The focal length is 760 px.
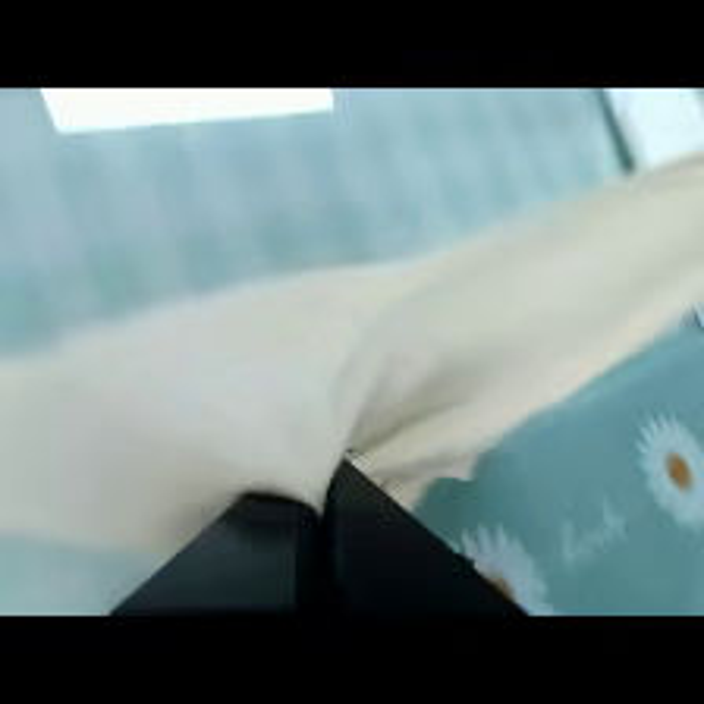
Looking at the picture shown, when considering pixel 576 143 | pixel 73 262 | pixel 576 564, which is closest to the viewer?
pixel 73 262

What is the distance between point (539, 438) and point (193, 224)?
1.272 feet

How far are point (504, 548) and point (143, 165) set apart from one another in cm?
45.8

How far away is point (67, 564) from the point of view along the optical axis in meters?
0.509

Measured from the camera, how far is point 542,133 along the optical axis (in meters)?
0.892

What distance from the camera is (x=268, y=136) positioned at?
0.693m

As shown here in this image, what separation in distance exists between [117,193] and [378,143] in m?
0.281

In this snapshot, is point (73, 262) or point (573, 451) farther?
point (573, 451)

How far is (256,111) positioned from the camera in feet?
2.269

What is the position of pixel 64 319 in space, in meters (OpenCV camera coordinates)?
(-0.196, -0.034, 0.561)

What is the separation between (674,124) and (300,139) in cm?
61.3

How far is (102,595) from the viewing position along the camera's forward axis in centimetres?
51.1

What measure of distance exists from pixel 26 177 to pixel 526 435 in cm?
49.9

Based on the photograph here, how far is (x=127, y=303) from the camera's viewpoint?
0.587m

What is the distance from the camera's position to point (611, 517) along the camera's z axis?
0.745 meters

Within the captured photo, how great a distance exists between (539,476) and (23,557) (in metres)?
0.463

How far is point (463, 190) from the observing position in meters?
0.802

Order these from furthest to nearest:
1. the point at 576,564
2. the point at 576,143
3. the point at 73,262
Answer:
the point at 576,143, the point at 576,564, the point at 73,262

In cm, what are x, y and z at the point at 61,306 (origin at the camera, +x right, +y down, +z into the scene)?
(-19.9, -4.3, 56.2)

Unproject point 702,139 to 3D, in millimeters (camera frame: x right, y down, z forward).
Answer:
(525, -315, 1060)

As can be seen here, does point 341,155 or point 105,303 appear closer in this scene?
point 105,303

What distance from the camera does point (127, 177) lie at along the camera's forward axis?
0.612 metres

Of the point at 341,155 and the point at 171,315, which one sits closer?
the point at 171,315
